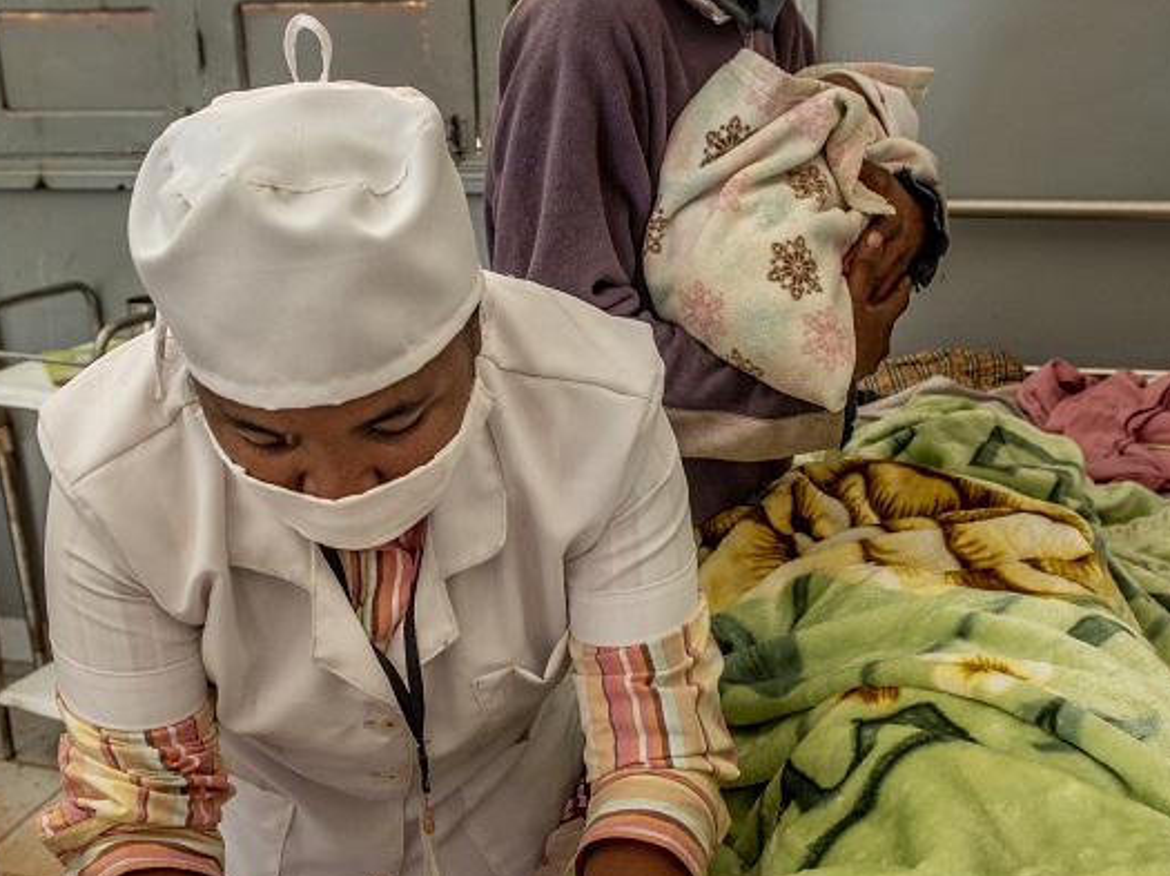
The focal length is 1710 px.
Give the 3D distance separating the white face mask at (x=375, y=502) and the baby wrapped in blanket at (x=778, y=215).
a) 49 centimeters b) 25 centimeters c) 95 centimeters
a) 49 centimeters

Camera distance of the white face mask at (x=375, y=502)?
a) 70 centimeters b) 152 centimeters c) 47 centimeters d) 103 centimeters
d) 103 centimeters

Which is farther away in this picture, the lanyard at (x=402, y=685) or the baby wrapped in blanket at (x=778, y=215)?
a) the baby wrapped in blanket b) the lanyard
a) the baby wrapped in blanket

